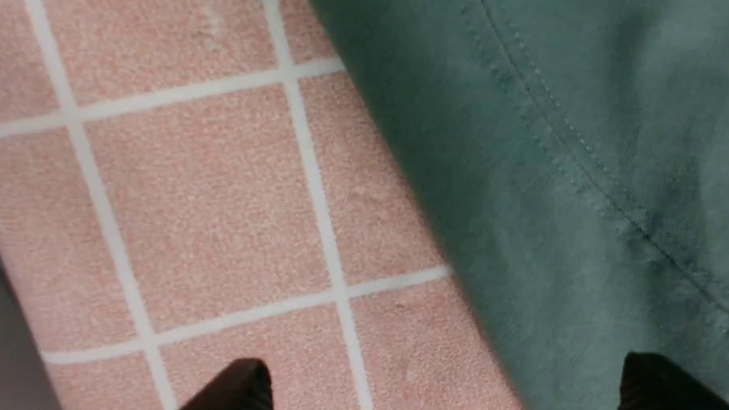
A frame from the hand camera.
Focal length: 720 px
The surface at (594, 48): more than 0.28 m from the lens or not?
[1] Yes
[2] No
[2] No
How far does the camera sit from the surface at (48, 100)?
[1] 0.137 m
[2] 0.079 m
[1] 0.137 m
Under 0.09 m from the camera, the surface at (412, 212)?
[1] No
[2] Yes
[1] No
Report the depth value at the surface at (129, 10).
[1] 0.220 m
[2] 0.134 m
[2] 0.134 m
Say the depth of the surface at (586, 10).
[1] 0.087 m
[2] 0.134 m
[2] 0.134 m
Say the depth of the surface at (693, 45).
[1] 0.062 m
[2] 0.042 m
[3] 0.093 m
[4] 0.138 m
[4] 0.138 m
